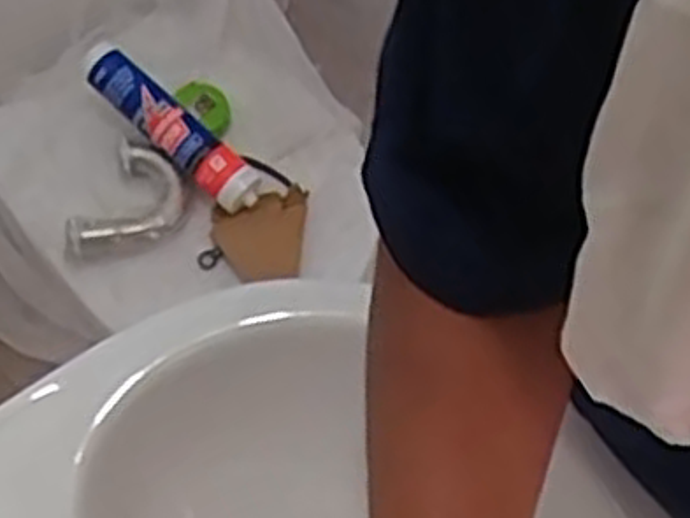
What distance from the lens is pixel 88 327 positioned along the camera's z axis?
1119 millimetres

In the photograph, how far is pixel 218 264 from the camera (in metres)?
1.115

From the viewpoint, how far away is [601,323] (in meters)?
0.355

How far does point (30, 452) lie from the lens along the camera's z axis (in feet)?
1.974

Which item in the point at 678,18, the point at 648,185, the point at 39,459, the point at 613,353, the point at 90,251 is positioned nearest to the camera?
the point at 678,18

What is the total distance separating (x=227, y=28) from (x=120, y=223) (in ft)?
0.886

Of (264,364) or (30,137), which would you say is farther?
(30,137)

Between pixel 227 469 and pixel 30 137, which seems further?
pixel 30 137

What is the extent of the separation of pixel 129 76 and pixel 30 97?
14.4cm

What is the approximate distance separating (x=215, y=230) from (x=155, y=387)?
0.490 metres

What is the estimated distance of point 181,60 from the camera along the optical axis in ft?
3.997

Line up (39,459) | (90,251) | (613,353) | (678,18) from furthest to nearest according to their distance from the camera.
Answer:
(90,251)
(39,459)
(613,353)
(678,18)

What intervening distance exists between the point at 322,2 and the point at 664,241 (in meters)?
1.292

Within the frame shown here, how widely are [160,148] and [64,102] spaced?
0.154 metres

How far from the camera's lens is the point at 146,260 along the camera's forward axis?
111.0 cm

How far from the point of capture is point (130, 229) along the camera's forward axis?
109.7cm

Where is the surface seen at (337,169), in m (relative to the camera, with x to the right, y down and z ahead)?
(-0.007, -0.091, 1.146)

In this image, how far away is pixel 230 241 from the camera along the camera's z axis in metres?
1.114

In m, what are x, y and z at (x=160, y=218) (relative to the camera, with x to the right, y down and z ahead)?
(-0.183, -0.040, 1.110)

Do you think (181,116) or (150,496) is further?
(181,116)

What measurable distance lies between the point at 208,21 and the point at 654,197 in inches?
38.34

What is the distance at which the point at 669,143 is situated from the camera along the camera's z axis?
0.286 meters

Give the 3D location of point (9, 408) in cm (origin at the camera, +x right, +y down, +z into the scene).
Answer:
(-18.0, 8.0, 59.9)
